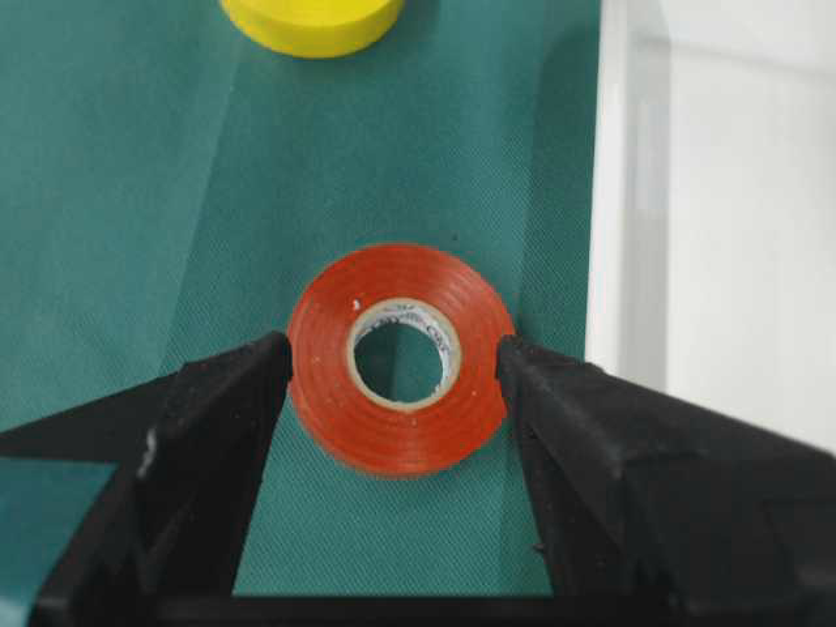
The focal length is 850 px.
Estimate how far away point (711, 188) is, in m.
0.323
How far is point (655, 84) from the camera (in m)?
0.334
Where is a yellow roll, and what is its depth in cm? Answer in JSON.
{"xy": [315, 29], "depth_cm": 30.2}
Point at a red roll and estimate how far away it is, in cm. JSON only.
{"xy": [422, 288], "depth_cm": 27.6}
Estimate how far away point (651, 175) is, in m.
0.321
